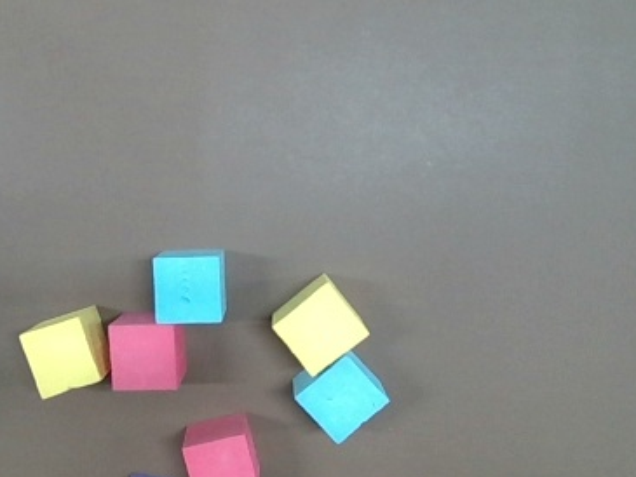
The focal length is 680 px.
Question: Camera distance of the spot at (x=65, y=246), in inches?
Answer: 24.8 in.

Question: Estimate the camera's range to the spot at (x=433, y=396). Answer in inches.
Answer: 26.0 in.

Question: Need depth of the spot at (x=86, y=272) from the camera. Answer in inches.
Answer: 24.9 in.

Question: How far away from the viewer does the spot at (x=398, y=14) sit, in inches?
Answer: 24.7 in.

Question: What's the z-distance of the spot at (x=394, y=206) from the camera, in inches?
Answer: 25.3 in.

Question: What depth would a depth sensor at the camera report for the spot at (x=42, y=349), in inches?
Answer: 22.3 in.

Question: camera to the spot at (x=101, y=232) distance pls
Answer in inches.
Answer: 24.8 in.

